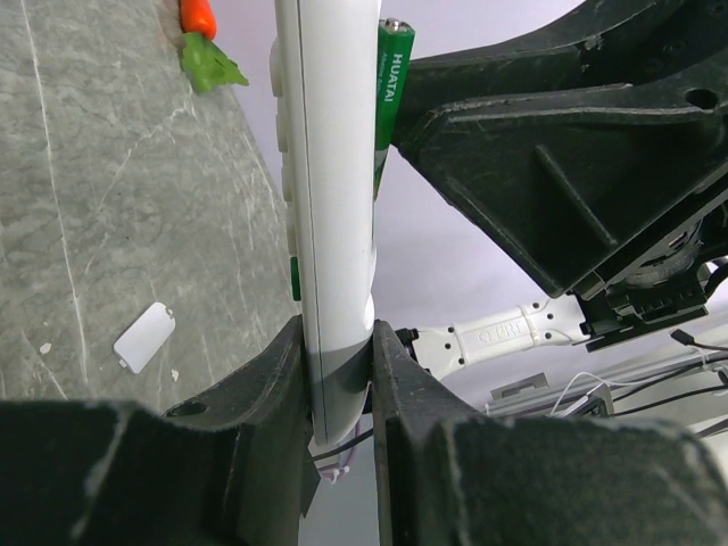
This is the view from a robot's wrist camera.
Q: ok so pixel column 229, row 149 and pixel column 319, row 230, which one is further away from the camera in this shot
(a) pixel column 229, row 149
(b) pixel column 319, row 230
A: (a)
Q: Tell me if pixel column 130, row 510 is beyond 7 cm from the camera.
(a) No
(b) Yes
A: (a)
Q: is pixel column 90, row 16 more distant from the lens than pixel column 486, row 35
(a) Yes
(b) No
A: (b)
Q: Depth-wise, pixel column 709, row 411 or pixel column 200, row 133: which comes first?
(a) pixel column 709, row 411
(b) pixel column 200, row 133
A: (b)
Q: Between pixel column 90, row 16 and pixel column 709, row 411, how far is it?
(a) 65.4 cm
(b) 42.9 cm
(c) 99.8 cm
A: (c)
